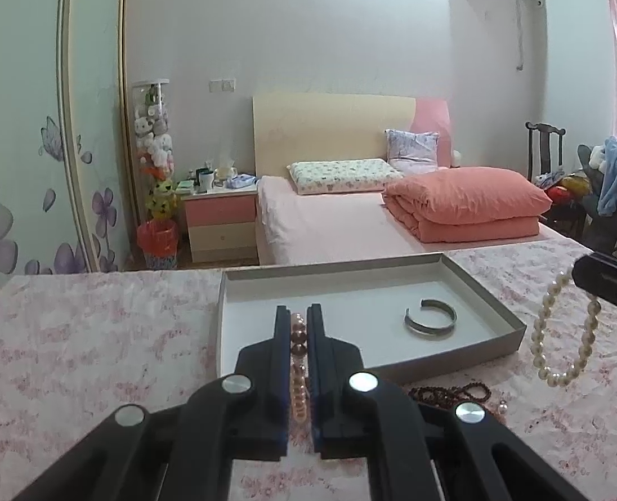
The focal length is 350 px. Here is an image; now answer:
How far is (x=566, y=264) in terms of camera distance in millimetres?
518

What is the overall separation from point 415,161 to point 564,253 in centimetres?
184.2

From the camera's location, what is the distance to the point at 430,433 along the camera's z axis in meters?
0.07

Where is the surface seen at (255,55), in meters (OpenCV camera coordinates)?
(-0.345, -1.292, 2.020)

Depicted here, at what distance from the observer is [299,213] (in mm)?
1679

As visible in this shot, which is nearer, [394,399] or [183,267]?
[394,399]

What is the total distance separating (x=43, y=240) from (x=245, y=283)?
3.705 feet

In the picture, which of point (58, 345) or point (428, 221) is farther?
point (428, 221)

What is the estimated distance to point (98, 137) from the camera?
1572 mm

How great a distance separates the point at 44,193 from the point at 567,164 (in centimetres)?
359.6

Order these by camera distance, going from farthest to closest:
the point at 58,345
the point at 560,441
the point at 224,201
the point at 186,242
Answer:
the point at 186,242
the point at 224,201
the point at 58,345
the point at 560,441

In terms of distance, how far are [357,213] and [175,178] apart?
130.5 cm

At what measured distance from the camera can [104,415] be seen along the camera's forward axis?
25.4 cm

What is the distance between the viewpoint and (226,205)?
2029 mm

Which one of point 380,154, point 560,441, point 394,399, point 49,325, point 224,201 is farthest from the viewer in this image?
point 380,154

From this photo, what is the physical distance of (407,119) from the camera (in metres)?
2.32

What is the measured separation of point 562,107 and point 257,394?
339.5 centimetres

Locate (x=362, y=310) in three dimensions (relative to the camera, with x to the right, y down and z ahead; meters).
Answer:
(0.068, 0.076, 0.428)

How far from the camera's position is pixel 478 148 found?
260.2cm

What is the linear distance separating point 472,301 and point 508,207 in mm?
1123

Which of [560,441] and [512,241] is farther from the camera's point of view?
[512,241]

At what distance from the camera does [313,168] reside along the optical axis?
83.61 inches

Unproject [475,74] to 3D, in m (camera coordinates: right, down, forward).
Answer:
(1.396, -1.429, 2.351)
